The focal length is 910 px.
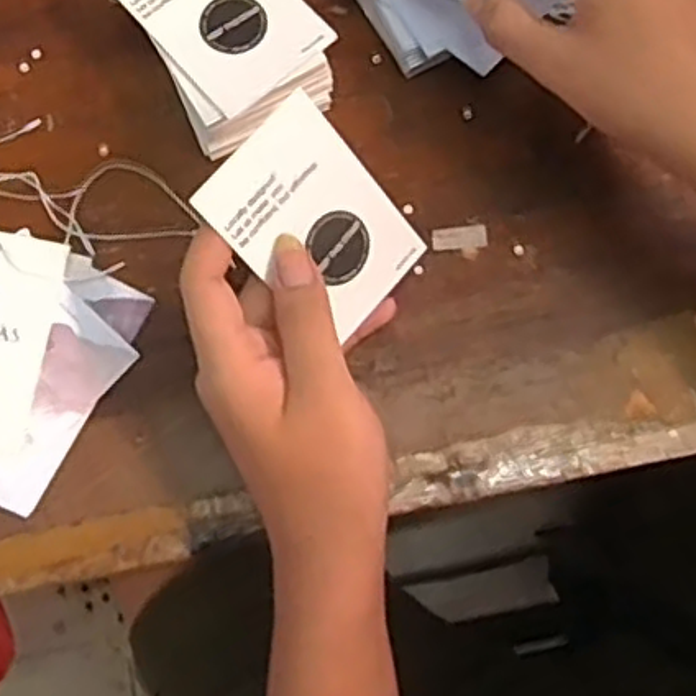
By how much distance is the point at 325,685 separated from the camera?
33.7cm

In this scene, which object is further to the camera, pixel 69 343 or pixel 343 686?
pixel 69 343

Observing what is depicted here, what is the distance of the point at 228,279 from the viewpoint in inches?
13.39

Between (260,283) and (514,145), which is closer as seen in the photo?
(260,283)

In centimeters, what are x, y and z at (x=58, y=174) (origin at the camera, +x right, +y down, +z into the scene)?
(-13.3, -8.0, 40.9)

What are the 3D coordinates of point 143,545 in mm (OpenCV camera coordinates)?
(-82, 78, 379)

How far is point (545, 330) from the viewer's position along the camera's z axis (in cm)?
40.0

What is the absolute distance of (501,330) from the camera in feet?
1.31

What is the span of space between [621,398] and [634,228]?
0.251 feet

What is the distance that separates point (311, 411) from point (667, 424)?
0.547 ft

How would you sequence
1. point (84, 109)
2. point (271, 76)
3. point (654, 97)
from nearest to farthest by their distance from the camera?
point (654, 97) → point (271, 76) → point (84, 109)

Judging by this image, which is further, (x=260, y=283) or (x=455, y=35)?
(x=455, y=35)

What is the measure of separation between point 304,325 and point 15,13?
0.24 m

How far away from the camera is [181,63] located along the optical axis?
0.38 metres

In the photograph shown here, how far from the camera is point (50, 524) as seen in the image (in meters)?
0.38

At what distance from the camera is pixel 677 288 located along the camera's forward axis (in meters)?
0.41

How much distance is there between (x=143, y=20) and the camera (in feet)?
1.24

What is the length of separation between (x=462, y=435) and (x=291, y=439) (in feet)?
0.33

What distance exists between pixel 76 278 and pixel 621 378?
0.783ft

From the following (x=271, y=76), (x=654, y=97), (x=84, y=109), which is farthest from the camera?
(x=84, y=109)

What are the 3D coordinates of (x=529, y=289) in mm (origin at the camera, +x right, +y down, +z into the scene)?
(79, -27, 403)

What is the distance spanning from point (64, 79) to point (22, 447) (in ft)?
0.57

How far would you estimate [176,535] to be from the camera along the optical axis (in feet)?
1.25
